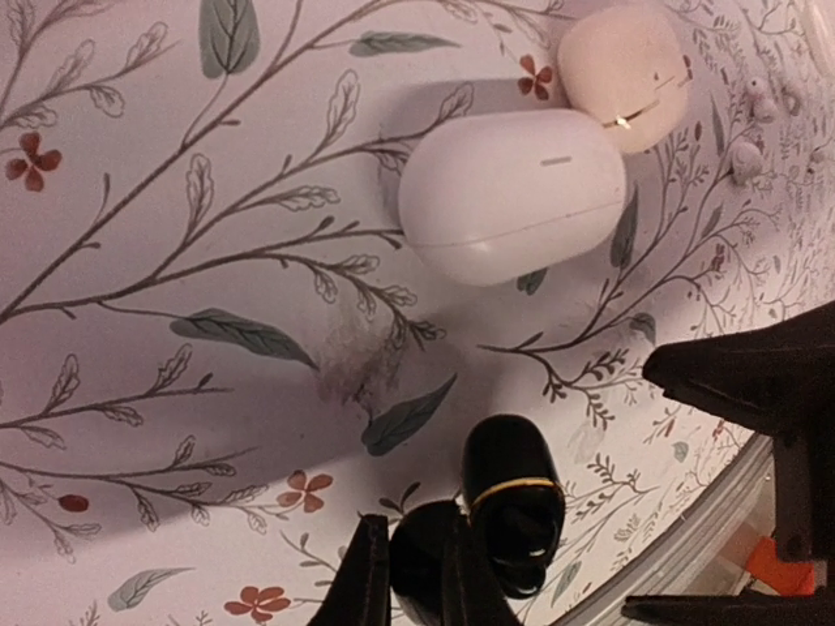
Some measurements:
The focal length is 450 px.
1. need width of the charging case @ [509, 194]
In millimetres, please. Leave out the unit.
37
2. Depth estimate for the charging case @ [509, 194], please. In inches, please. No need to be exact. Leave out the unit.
4
